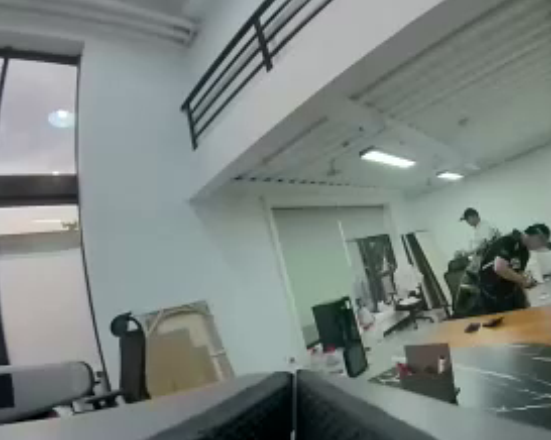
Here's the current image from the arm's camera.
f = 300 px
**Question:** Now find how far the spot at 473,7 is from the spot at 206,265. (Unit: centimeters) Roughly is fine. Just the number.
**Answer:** 343

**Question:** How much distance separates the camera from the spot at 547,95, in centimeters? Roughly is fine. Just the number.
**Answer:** 307

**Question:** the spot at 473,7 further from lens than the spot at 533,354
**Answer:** yes

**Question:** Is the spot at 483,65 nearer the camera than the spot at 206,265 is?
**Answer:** yes

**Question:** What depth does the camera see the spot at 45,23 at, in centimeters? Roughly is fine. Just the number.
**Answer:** 285

